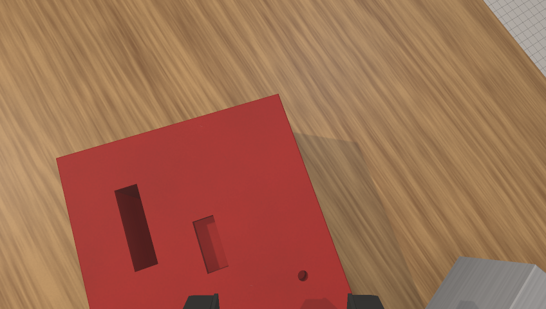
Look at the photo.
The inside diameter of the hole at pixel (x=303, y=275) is 0.4cm.
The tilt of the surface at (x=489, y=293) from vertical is 0 degrees.
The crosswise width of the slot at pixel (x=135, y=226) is 0.9cm.
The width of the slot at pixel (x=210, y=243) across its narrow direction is 0.9cm.
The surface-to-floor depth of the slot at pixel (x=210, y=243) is 0.5cm.
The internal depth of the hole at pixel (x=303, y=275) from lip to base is 0.8cm.
